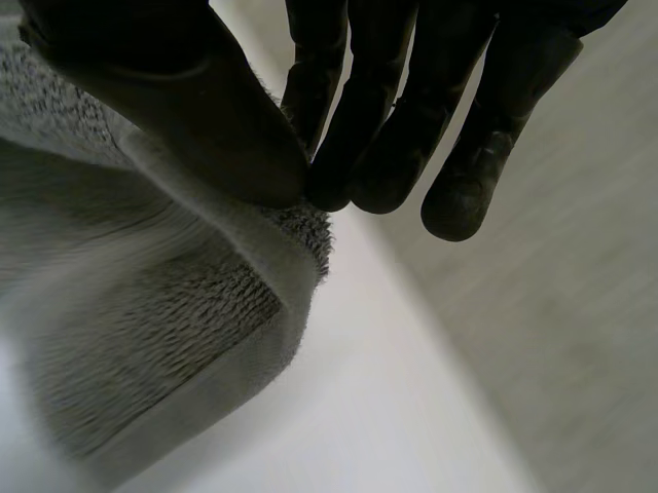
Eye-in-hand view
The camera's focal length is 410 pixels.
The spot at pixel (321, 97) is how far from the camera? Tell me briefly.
About 144 mm.

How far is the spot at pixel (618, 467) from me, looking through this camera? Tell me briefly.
The spot at pixel (618, 467) sits about 493 mm away.

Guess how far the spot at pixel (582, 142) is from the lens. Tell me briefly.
501 mm or so.

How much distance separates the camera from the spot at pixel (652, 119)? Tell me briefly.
461 mm or so.

